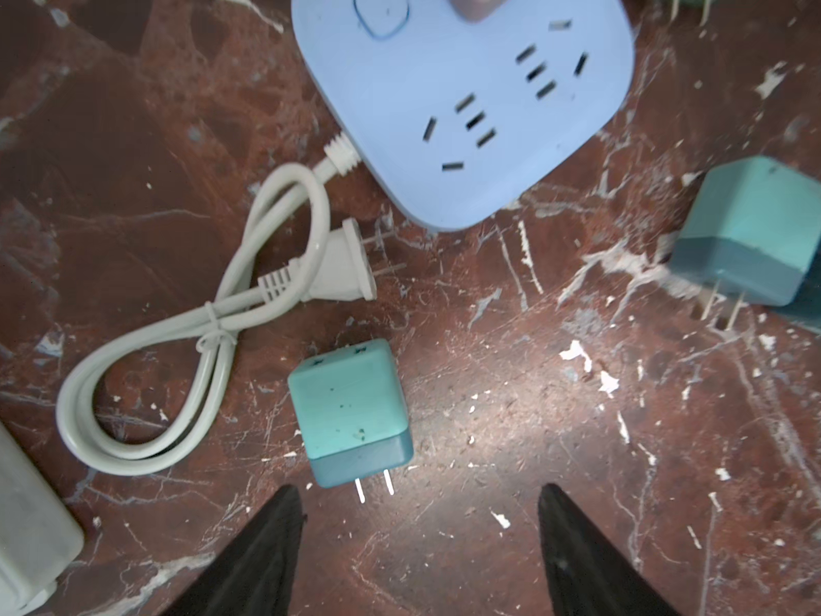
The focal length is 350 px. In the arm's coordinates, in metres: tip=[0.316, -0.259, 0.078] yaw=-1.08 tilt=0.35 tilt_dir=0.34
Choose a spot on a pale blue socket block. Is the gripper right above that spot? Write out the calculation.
Pale blue socket block: at (462, 97)
Where the gripper would land: (411, 428)
Gap right in the picture ≈ 0.017 m
Gap up in the picture ≈ 0.114 m
Picture right, in the arm's axes = (cos(yaw), sin(yaw)) = (cos(-1.08), sin(-1.08)) = (0.471, -0.882)
Picture up, in the arm's axes = (-sin(yaw), cos(yaw)) = (0.882, 0.471)
Move = gap right · picture right + gap up · picture up = 0.017 · (0.471, -0.882) + 0.114 · (0.882, 0.471) = (0.109, 0.039) m
New position = tip + move = (0.316, -0.259) + (0.109, 0.039) = (0.425, -0.220) m
Distance to move = √(0.109² + 0.039²) = 0.116 m
Lined up (within 0.02 m)? 0.116 ≥ 0.02, so no
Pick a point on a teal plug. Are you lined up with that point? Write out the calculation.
Teal plug: at (351, 412)
Where the gripper would land: (411, 428)
Gap right in the picture ≈ -0.024 m
Gap up in the picture ≈ 0.008 m
Picture right, in the arm's axes = (cos(yaw), sin(yaw)) = (cos(-1.08), sin(-1.08)) = (0.471, -0.882)
Picture up, in the arm's axes = (-sin(yaw), cos(yaw)) = (0.882, 0.471)
Move = gap right · picture right + gap up · picture up = -0.024 · (0.471, -0.882) + 0.008 · (0.882, 0.471) = (-0.004, 0.025) m
New position = tip + move = (0.316, -0.259) + (-0.004, 0.025) = (0.312, -0.234) m
Distance to move = √((-0.004)² + 0.025²) = 0.025 m
Lined up (within 0.02 m)? 0.025 ≥ 0.02, so no
